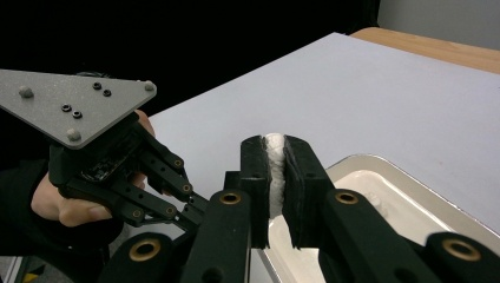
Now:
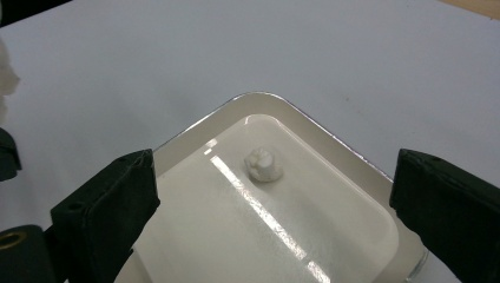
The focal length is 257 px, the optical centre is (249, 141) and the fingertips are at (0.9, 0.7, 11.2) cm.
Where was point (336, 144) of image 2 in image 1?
[432, 195]
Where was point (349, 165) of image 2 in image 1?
[442, 211]
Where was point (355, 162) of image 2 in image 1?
[449, 209]
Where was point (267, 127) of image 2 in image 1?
[372, 180]
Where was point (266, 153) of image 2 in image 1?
[376, 196]
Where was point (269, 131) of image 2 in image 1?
[374, 183]
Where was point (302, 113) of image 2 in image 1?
[402, 171]
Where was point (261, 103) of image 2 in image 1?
[367, 162]
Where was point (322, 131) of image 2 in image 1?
[419, 185]
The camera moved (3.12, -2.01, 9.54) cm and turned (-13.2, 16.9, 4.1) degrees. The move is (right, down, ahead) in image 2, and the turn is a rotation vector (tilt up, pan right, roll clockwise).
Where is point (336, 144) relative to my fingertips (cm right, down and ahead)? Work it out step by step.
In image 1: (432, 195)
Lens distortion: small
Without the rotation = (432, 195) rotated by (13.2, -16.9, -4.1) degrees = (334, 123)
Parallax in y = 123 − 144 = -21 px
Pixels from centre = 123 − 141 = -18 px
Depth = (focal length × move down − pixels from centre × move ahead) / parallax = (257 × (-2.01) − (-18) × 9.54) / (-21) = (-516.57 − (-171.72)) / (-21) = -344.85 / (-21) = 16.4 cm
Right of the camera = (x − centre x) × depth / focal length = (336 − 249) × 16.4 / 257 = 5.6 cm
Down from the camera = (y − centre y) × depth / focal length = (144 − 141) × 16.4 / 257 = 0.2 cm
From the fingertips = (right, down, depth) − fingertips = (5.6, 0.2, 16.4) − (0.9, 0.7, 11.2) = (4.7, -0.5, 5.2) cm
If I closed now, would that point be between the fingertips? no
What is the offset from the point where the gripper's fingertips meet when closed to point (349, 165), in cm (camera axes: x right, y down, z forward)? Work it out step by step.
In image 1: (442, 211)
Lens distortion: small
Without the rotation = (442, 211) rotated by (13.2, -16.9, -4.1) degrees = (341, 135)
Parallax in y = 135 − 165 = -30 px
Pixels from centre = 135 − 141 = -6 px
Depth = (focal length × move down − pixels from centre × move ahead) / parallax = (257 × (-2.01) − (-6) × 9.54) / (-30) = (-516.57 − (-57.24)) / (-30) = -459.33 / (-30) = 15.3 cm
Right of the camera = (x − centre x) × depth / focal length = (349 − 249) × 15.3 / 257 = 6.0 cm
Down from the camera = (y − centre y) × depth / focal length = (165 − 141) × 15.3 / 257 = 1.4 cm
From the fingertips = (right, down, depth) − fingertips = (6.0, 1.4, 15.3) − (0.9, 0.7, 11.2) = (5.1, 0.7, 4.1) cm
If I closed now, would that point be between the fingertips? no
